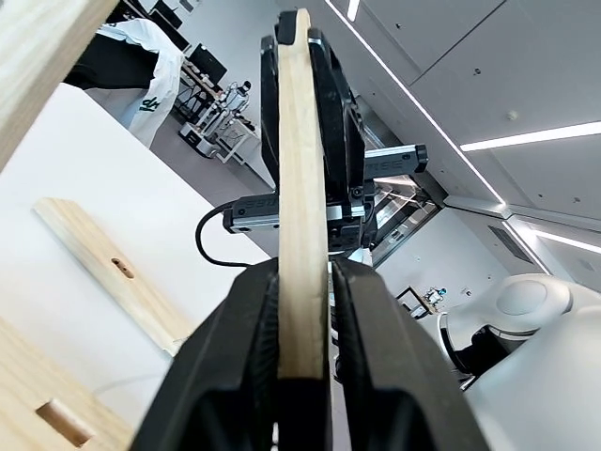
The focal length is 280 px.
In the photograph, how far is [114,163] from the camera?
51.1cm

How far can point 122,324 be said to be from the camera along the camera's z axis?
0.287 metres

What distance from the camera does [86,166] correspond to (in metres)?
0.440

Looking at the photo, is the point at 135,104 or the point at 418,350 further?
the point at 135,104

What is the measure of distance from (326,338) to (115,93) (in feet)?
5.939

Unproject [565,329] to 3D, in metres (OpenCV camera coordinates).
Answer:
(0.191, 0.061, 0.208)

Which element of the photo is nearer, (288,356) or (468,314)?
(288,356)

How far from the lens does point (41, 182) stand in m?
0.346

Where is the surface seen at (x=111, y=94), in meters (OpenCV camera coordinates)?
(-0.968, -0.752, 1.410)

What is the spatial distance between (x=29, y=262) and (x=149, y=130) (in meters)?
1.549

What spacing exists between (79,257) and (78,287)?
41mm

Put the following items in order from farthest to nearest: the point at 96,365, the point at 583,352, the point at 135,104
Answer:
1. the point at 135,104
2. the point at 96,365
3. the point at 583,352

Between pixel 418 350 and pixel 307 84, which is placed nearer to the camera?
pixel 418 350

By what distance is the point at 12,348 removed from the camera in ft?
0.607

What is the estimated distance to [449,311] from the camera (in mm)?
311

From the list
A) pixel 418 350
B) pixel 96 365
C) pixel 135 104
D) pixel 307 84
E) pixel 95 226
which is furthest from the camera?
pixel 135 104

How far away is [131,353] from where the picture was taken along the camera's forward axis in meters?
0.272

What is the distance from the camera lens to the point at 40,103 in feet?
0.540

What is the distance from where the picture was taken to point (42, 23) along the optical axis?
148mm

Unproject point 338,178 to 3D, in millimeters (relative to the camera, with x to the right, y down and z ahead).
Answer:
(15, -32, 133)

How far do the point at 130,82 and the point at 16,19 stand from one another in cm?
150.4

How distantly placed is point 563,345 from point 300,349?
0.748 feet

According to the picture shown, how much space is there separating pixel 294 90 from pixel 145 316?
29.4 centimetres
